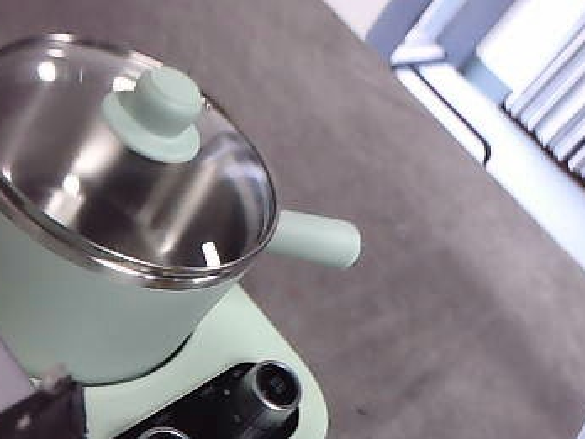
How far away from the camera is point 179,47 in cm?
76.4

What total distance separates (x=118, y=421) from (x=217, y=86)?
0.439 m

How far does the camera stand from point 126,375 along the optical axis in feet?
1.305

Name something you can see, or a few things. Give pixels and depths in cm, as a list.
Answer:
- steamer (64, 296): 34.1 cm
- lid (116, 157): 35.8 cm

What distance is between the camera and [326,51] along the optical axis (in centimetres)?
95.3

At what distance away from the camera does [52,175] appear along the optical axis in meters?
0.338

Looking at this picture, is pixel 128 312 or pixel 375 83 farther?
pixel 375 83

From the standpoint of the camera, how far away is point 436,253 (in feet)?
2.513

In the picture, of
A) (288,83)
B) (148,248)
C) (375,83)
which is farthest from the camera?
(375,83)

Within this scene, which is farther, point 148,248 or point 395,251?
point 395,251

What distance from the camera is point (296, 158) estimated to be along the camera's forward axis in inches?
29.35

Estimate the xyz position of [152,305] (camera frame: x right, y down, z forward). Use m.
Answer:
(-0.063, 0.039, 0.353)

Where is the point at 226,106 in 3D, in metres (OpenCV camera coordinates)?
(-0.063, -0.108, 0.741)

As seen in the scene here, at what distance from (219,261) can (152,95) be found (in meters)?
0.083

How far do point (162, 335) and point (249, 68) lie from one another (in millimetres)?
484

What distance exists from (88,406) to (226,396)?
0.077 meters

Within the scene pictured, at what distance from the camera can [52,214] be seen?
0.326 meters

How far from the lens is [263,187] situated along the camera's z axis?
0.422m
